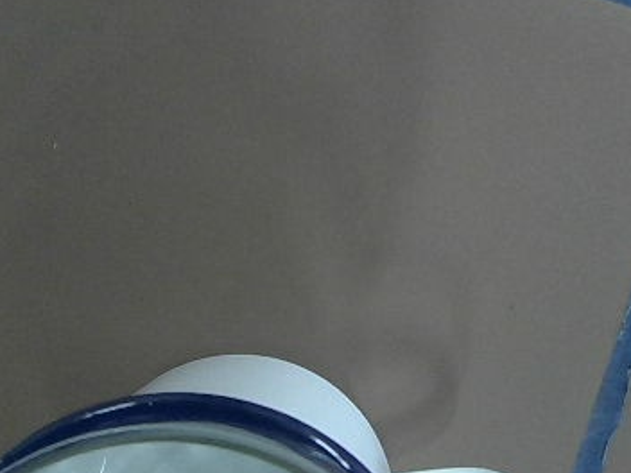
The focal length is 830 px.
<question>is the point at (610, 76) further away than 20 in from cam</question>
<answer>Nope</answer>
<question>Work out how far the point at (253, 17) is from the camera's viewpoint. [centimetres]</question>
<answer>27.0 cm</answer>
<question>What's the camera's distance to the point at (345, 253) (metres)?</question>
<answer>0.270 m</answer>
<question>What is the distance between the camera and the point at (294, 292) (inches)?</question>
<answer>10.7 in</answer>
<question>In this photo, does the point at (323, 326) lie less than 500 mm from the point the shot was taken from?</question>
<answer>Yep</answer>
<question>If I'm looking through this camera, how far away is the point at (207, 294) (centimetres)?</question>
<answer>27.2 cm</answer>
